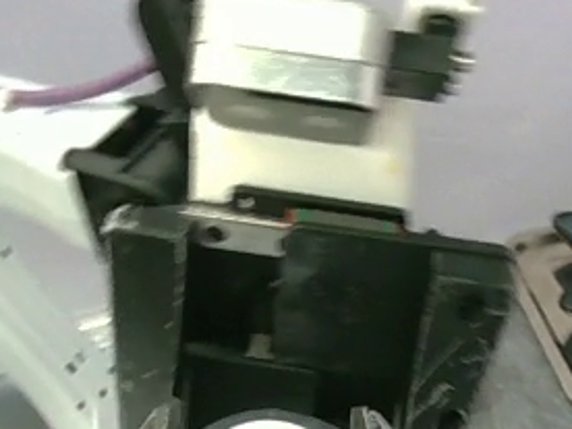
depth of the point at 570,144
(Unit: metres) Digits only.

0.887

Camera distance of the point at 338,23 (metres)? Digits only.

0.181

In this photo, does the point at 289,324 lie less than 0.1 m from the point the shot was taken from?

Nope.

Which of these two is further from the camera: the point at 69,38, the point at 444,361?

point at 69,38

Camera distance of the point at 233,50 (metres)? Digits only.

0.186

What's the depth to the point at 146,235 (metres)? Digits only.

0.204

